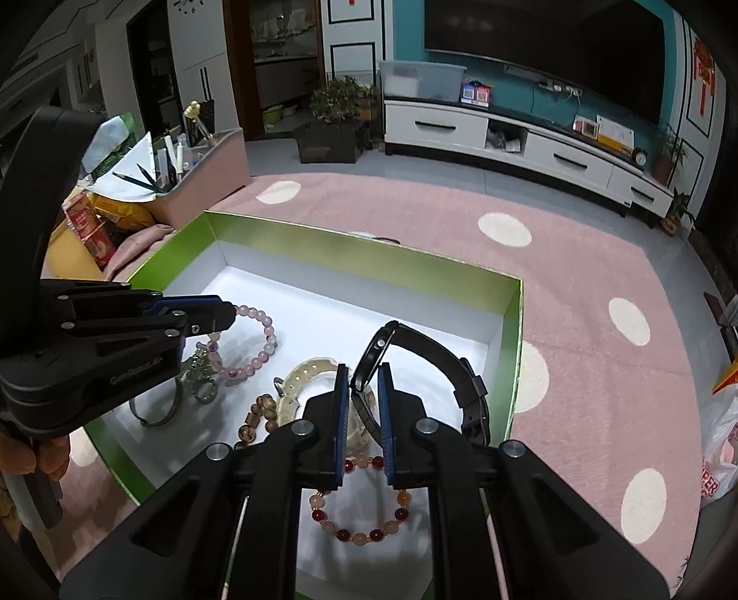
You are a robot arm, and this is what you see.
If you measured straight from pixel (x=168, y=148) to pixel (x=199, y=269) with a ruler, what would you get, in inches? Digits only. 9.9
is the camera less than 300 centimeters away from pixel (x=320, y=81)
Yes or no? Yes
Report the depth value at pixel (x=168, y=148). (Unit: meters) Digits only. 0.311
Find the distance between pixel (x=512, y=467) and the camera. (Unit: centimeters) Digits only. 5.5
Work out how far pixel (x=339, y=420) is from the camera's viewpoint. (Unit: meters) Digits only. 0.081
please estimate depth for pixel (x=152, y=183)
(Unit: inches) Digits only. 12.0
